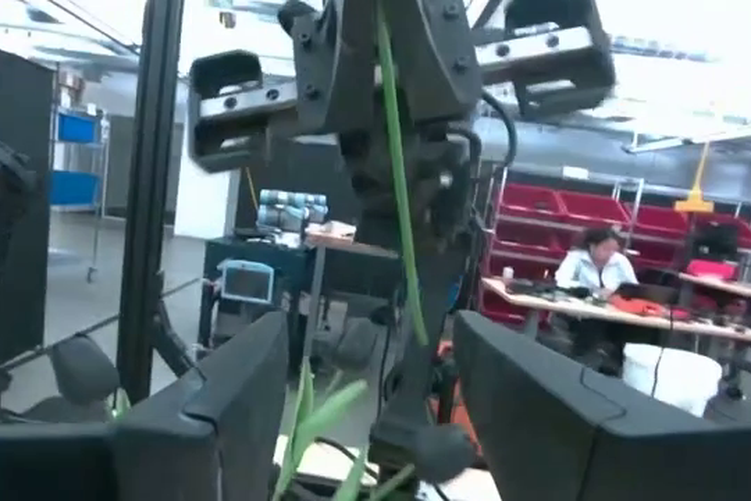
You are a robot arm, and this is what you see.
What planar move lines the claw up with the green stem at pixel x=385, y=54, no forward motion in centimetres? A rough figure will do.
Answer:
1 right; 7 up
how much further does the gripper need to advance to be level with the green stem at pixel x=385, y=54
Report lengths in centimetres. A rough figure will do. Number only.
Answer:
8
